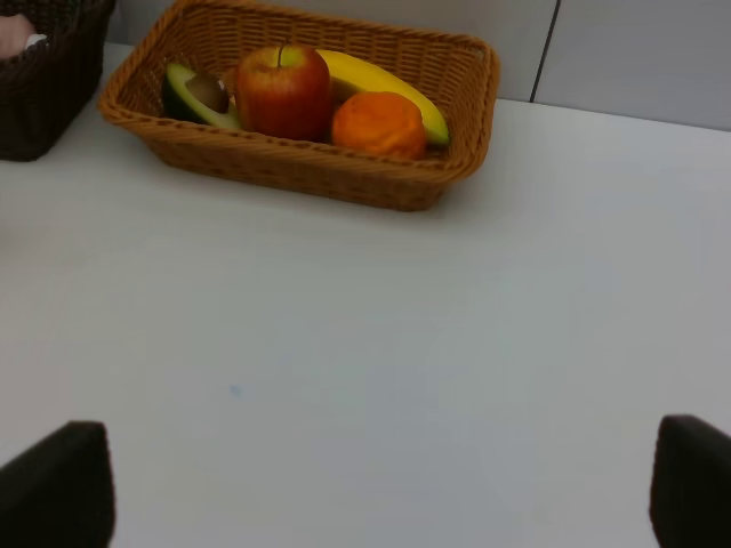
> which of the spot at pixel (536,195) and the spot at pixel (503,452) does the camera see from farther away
the spot at pixel (536,195)
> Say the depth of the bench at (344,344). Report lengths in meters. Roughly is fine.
0.47 meters
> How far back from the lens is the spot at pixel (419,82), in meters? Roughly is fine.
0.63 meters
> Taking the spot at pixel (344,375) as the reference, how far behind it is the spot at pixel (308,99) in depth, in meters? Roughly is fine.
0.09 meters
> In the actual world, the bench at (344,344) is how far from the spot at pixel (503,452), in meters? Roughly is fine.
0.12 meters
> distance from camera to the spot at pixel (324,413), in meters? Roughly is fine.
0.43 meters
